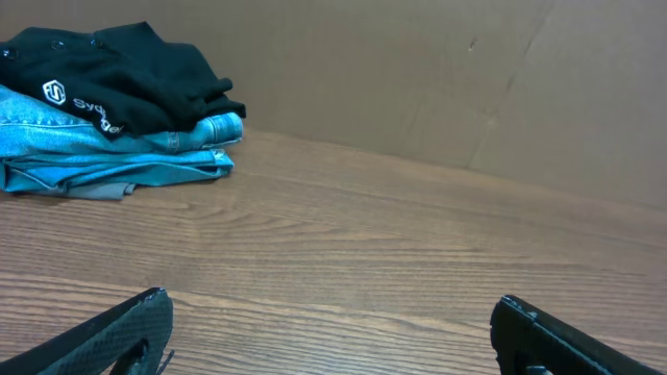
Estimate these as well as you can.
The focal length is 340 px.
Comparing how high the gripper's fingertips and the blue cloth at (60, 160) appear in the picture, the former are lower.
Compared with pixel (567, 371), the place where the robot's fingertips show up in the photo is higher.
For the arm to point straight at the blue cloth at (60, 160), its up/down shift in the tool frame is 4.4 cm down.
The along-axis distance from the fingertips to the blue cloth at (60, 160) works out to 22.5 cm.
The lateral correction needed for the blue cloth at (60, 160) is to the left.
